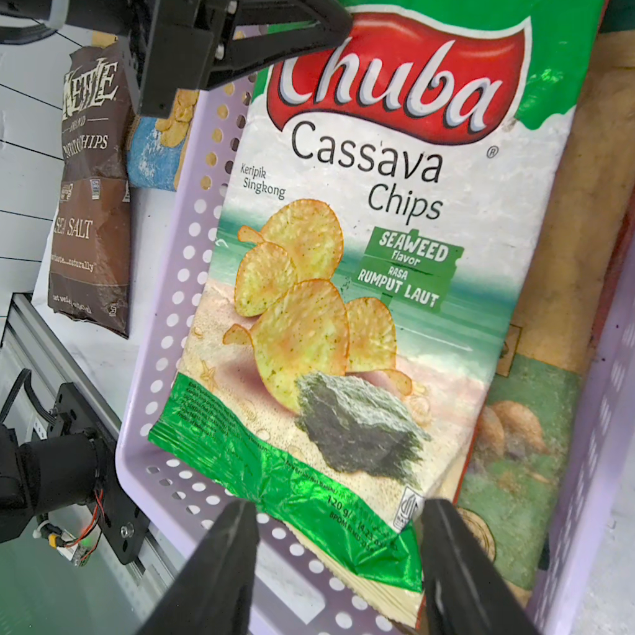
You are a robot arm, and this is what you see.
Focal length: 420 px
Which half of the photo would you search to find the part of the tan bag @ (597, 201), left or right?
Answer:
Right
Of the right or left border of the picture, which does the tan bag @ (597, 201) sit away from?
Answer:
Left
